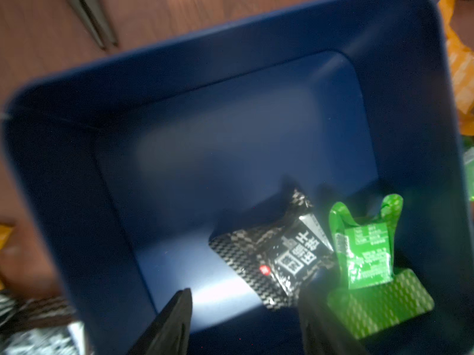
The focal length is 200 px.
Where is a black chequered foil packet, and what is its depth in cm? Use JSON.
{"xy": [275, 254], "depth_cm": 12.5}
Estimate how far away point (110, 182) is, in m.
0.130
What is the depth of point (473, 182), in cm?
15.1
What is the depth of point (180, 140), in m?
0.134
